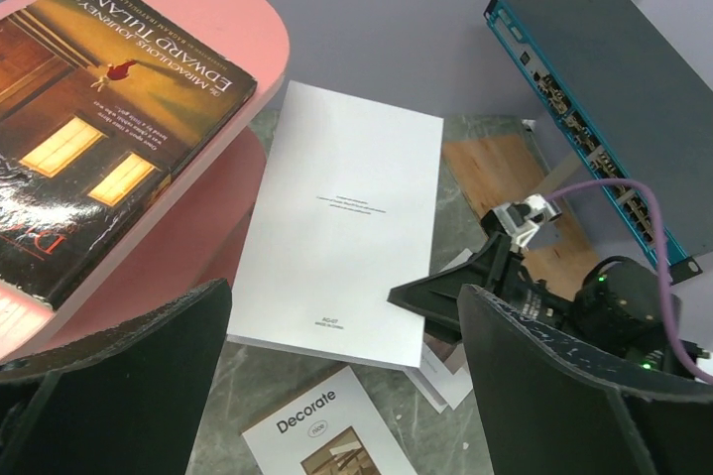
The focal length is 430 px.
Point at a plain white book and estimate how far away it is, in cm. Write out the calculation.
Position in the image: (342, 218)
Opposite edges: (254, 210), (431, 241)
Size in pixels = √((431 − 254)² + (241 − 210)²) = 180 px
Real size ≈ 17.2 cm
Depth = focal length × real size / size in pixels = 430 × 17.2 / 180 = 41.1 cm
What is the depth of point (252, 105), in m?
0.313
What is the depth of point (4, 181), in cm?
21.4
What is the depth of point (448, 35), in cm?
75.8
